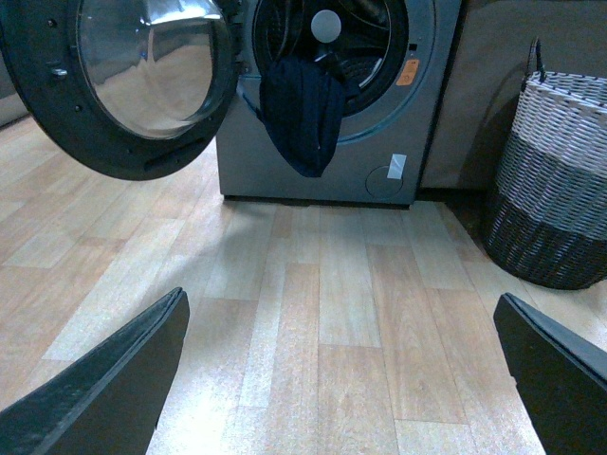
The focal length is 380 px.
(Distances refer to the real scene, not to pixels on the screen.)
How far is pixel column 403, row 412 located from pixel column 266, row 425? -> about 9.1 in
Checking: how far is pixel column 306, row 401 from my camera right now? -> about 25.6 in
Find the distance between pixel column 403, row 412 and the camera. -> about 25.2 in
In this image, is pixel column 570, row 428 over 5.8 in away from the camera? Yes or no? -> no
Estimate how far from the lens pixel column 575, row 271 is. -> about 35.5 in
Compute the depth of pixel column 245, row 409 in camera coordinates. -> about 24.8 in
